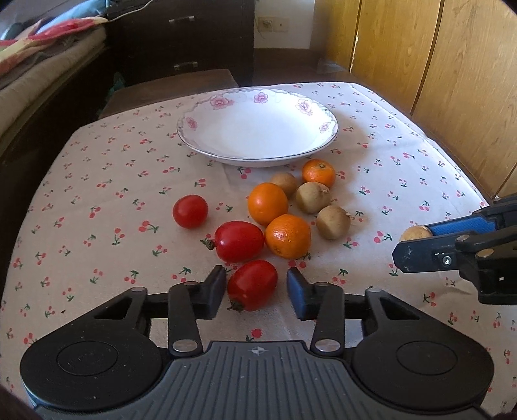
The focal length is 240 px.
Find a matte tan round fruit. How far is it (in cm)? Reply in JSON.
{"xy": [332, 220], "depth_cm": 17.7}
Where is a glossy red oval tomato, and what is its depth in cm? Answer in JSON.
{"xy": [252, 285], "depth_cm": 14.3}
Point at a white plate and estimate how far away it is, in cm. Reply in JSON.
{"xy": [255, 127], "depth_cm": 28.9}
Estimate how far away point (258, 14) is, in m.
0.945
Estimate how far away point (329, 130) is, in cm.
24.9
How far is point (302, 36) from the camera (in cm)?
109.5
